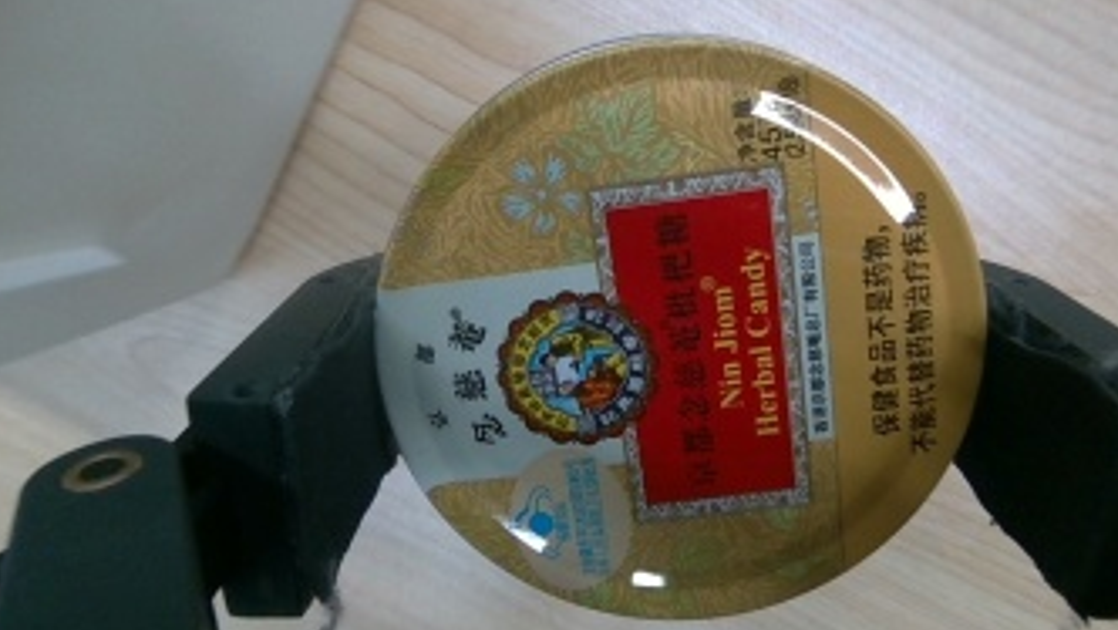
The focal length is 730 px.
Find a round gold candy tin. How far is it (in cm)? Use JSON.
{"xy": [681, 318], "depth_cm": 7.8}
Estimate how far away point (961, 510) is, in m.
0.196
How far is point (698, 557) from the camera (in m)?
0.083
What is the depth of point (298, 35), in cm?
16.6
